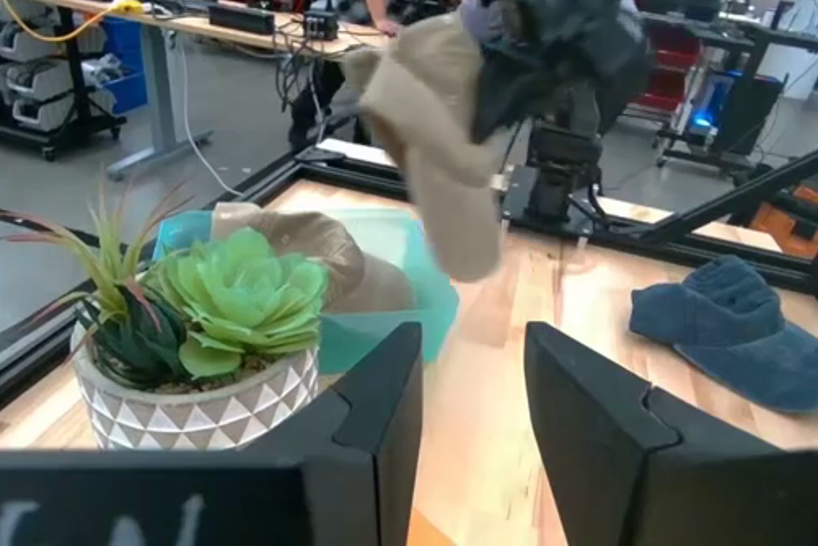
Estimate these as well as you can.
Relative to the jaws, the side-to-side position of the tray at pixel <422, 292> is 16 millimeters to the left.
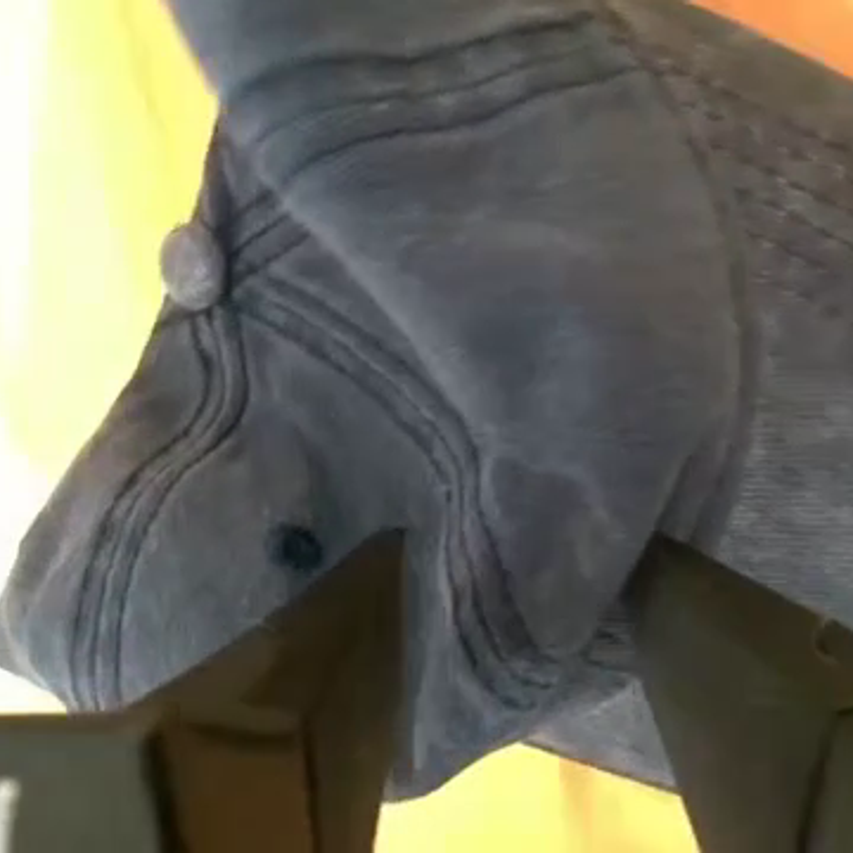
Relative to the jaws, the side-to-side position of the dark blue-grey cap at pixel <470, 356> is 8 millimeters to the left.
